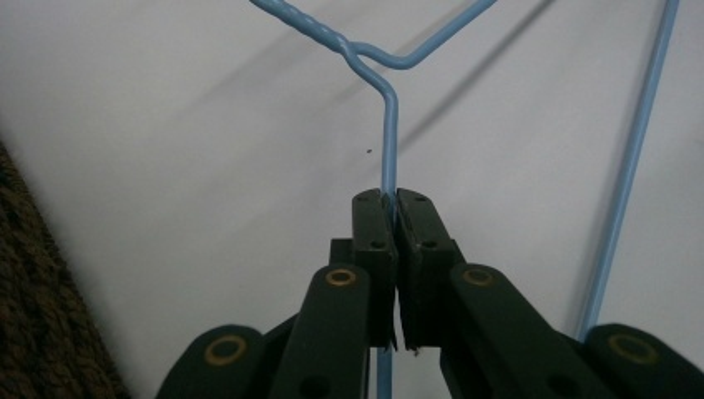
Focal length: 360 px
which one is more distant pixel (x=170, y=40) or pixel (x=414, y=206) Pixel (x=170, y=40)
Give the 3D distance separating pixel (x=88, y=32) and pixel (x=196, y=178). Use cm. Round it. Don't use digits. Eleven centimetres
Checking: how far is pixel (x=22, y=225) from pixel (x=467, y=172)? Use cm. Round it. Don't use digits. Eighteen centimetres
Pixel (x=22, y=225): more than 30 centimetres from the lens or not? No
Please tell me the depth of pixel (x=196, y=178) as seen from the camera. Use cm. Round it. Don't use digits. Sixteen centimetres
